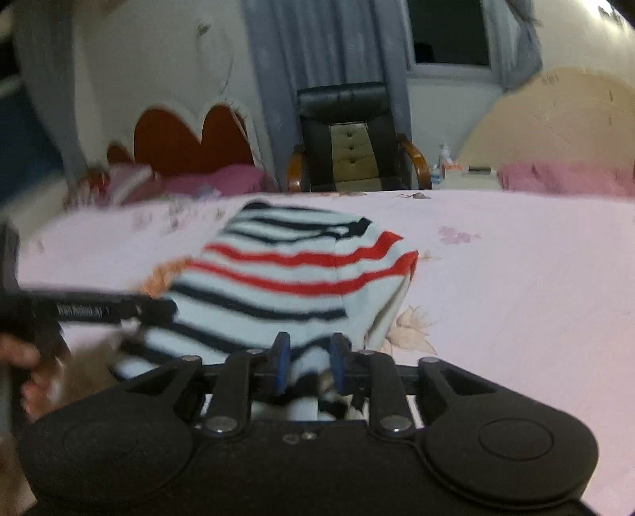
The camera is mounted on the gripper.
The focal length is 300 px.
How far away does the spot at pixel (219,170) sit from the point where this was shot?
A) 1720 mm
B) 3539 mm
A)
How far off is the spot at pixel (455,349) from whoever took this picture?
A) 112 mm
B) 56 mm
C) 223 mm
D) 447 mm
C)
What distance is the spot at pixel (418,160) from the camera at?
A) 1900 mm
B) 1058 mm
B)
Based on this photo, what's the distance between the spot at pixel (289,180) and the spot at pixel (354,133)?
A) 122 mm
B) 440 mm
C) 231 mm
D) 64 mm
B)
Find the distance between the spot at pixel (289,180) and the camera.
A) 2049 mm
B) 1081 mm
B)
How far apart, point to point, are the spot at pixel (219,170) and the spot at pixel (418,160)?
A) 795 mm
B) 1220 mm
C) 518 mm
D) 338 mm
B)
